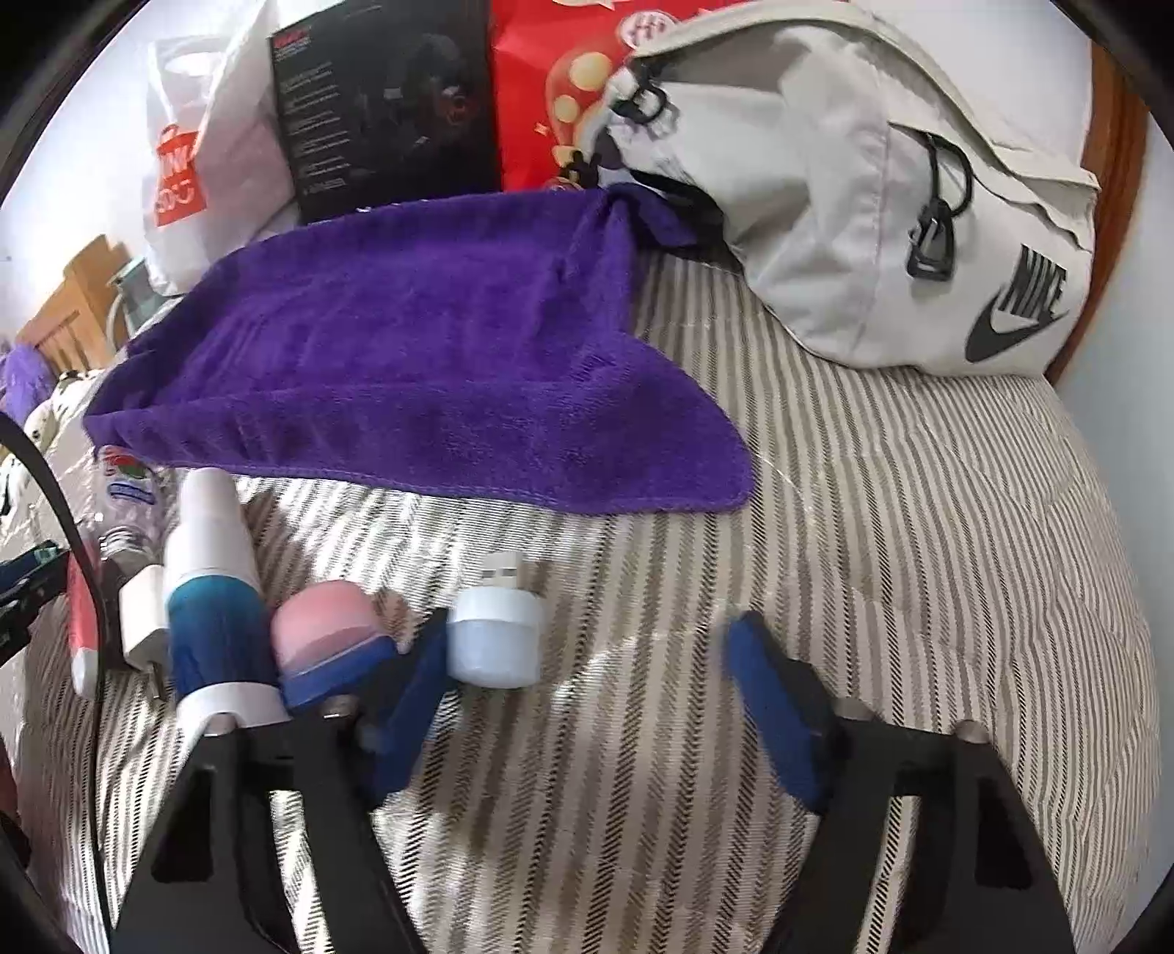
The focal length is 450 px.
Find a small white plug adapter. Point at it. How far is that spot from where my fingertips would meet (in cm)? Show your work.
Where the fingertips would meet: pixel (600, 624), depth ≈ 12.9 cm
Small white plug adapter: pixel (495, 635), depth ≈ 9.8 cm
Forward = object depth - fingertip depth = 9.8 - 12.9 = -3.1 cm
Right of the fingertips ≈ -2.4 cm
Down from the fingertips ≈ -0.6 cm
Total distance = sqrt(forward^2 + right^2 + down^2) = sqrt((-3.1)^2 + (-2.4)^2 + (-0.6)^2) = 4.0 cm
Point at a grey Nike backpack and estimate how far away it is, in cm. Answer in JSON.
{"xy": [880, 191], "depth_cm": 12.1}
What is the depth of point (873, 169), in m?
0.115
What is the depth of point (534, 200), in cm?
23.9
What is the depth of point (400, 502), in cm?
14.4
